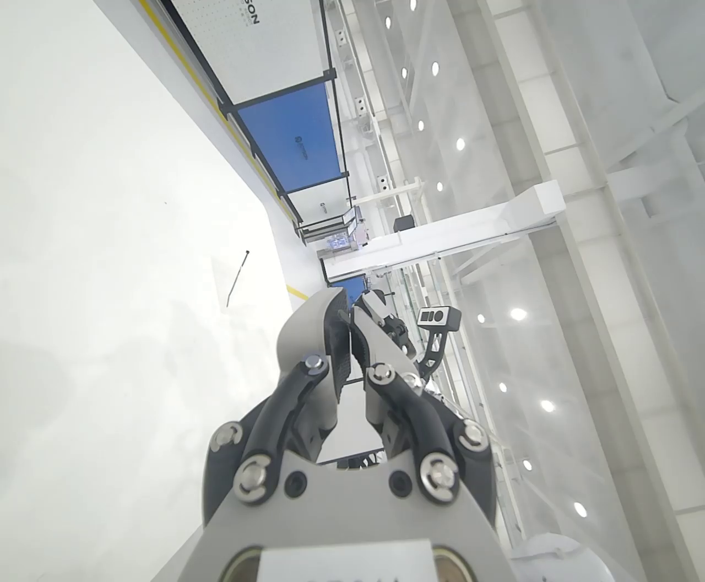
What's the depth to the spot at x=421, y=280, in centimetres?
roughly 521.5 cm

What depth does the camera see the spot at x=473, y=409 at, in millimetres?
roughly 4848 mm

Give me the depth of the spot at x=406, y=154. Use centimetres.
roughly 499.9 cm

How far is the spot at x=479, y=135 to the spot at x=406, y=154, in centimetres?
roughly 189.7 cm

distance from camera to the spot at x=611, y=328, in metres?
roughly 2.209 m

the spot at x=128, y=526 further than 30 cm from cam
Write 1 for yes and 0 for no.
0

